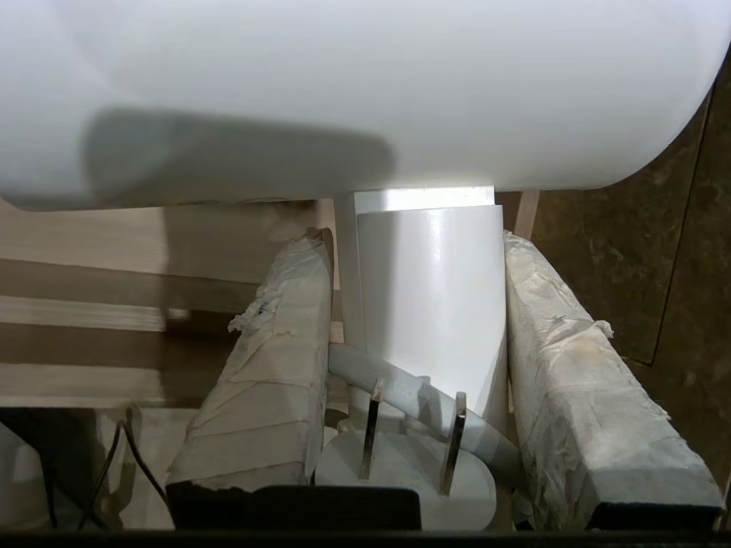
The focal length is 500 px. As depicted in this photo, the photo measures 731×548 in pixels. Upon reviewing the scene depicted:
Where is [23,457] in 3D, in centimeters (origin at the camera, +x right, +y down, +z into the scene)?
(-32.3, 17.3, 47.7)

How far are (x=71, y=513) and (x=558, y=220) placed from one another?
1.989ft

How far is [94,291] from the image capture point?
36.9 cm

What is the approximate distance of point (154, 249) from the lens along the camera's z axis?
1.469 feet

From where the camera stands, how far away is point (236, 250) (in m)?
0.470

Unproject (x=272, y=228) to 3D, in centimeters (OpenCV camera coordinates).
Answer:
(-8.6, -4.3, 47.7)

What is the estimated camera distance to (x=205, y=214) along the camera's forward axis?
0.469m

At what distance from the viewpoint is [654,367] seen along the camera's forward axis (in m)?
0.443

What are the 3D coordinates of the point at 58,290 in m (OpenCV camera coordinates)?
(-0.217, 0.012, 0.359)

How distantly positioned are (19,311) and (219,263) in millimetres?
169

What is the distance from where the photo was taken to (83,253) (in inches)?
16.96

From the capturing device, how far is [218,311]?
389mm

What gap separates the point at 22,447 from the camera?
477mm

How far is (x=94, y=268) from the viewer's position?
0.429 metres
